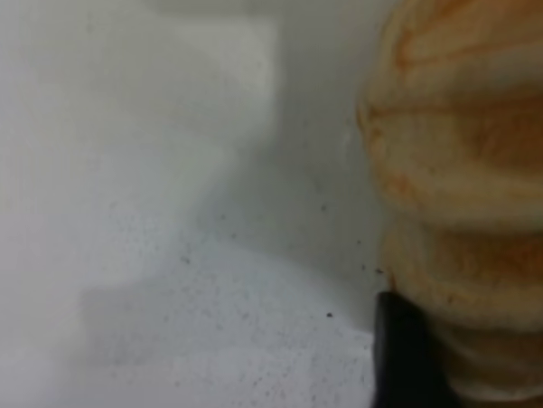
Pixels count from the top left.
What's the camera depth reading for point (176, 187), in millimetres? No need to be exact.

117 millimetres

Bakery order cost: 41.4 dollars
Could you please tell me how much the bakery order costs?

The bakery order costs 41.4 dollars.

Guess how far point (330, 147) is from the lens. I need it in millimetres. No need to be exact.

116 millimetres

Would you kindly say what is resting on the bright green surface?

The surface is actually whitish-grey rather than green, and a tan and brown, bread-like item is in view beside it.

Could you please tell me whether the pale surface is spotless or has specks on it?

It has small dark specks scattered on it.

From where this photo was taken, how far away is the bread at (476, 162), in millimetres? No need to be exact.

97 millimetres

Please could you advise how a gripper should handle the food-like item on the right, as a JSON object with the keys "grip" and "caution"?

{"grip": "gentle, even pressure from the sides", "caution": "it looks soft, so avoid squeezing or tearing it"}

